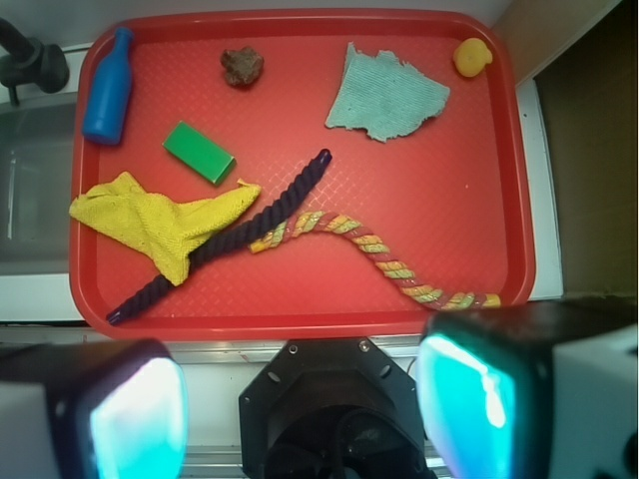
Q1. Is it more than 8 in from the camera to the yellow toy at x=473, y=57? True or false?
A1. true

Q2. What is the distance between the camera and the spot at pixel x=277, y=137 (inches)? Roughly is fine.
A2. ~12 in

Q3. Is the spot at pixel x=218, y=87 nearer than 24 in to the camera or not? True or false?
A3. true

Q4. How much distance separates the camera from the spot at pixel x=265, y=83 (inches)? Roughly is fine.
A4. ~12 in

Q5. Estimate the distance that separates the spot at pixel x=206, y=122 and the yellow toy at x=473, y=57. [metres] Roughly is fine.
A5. ~0.27 m

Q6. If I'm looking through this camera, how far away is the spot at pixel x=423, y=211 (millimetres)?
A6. ~308 mm

